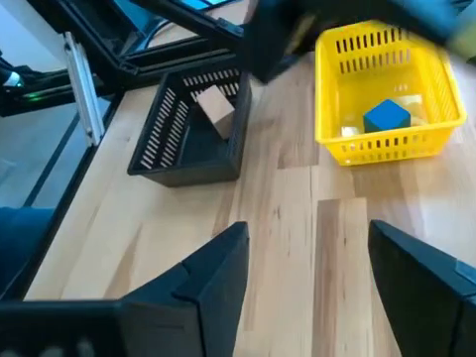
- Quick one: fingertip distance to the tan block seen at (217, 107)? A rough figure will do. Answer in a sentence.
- The distance separating the tan block seen at (217, 107) from the fingertips is 11 in.
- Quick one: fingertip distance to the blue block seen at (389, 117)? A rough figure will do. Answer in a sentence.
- The distance separating the blue block seen at (389, 117) from the fingertips is 8 in.
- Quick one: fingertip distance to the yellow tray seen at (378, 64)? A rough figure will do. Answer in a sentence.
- The distance separating the yellow tray seen at (378, 64) from the fingertips is 12 in.
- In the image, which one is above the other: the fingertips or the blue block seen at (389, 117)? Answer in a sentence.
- The blue block seen at (389, 117) appears above the fingertips in the image.
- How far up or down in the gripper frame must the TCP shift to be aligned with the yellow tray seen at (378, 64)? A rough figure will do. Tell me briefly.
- It's 2 in up in the gripper's frame.
